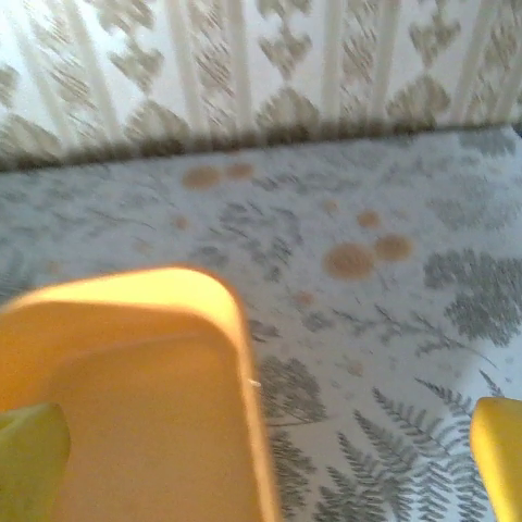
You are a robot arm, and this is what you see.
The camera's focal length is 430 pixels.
As the camera sees it, are both 'the gripper isn't left of the patterned wallpaper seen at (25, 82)' and 'the patterned wallpaper isn't right of the gripper' true? Return JSON.
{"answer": "yes"}

If you cut the picture in two and binned the half with the part of the orange tray seen at (141, 353), which half, right or left, did you bin? Return JSON.
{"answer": "left"}

